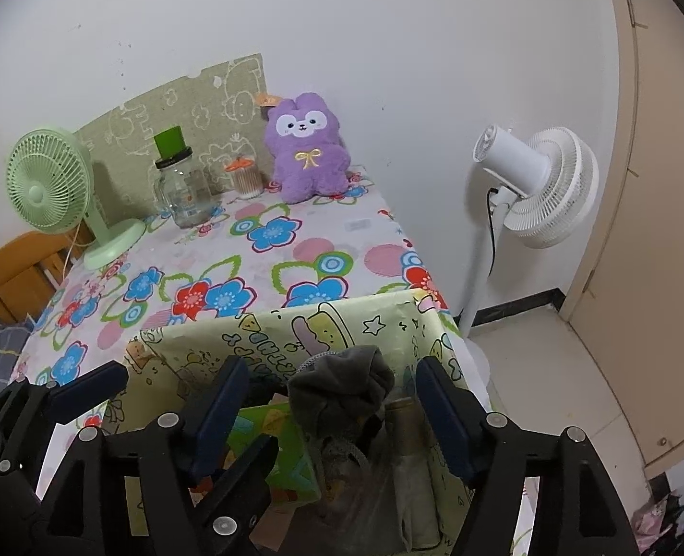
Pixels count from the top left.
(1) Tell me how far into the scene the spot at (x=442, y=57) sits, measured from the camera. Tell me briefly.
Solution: It's roughly 48.3cm from the lens.
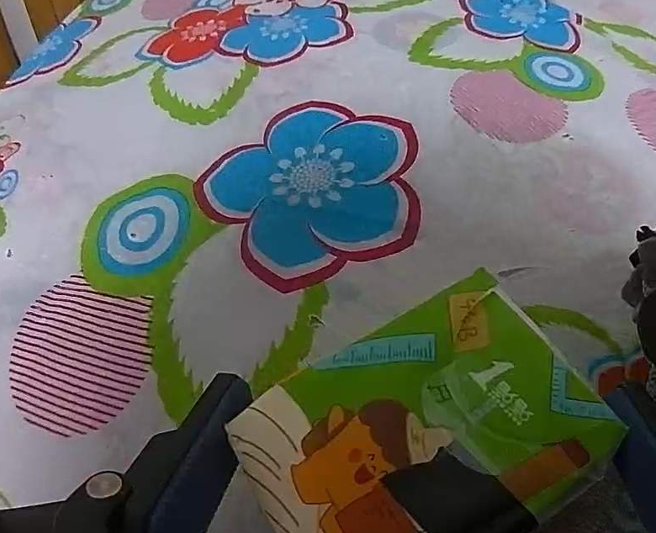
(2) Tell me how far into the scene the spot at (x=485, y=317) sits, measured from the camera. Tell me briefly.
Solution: It's roughly 11.2cm from the lens.
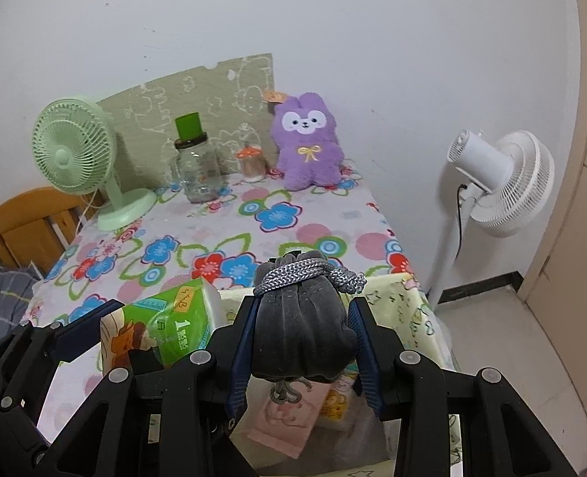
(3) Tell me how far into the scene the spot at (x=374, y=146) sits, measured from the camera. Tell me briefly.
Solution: It's roughly 66.7cm from the lens.
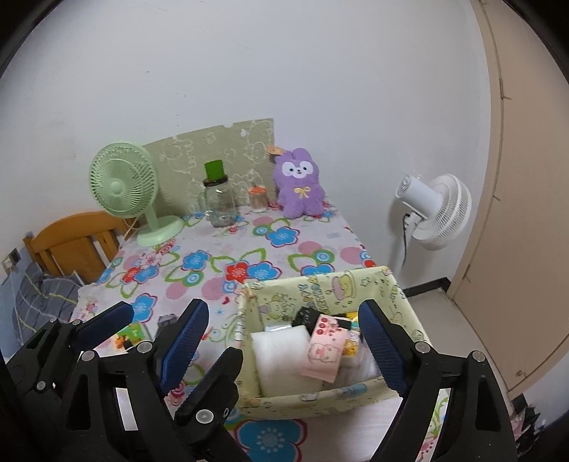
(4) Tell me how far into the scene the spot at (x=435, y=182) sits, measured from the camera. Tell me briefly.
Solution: It's roughly 63.6cm from the lens.
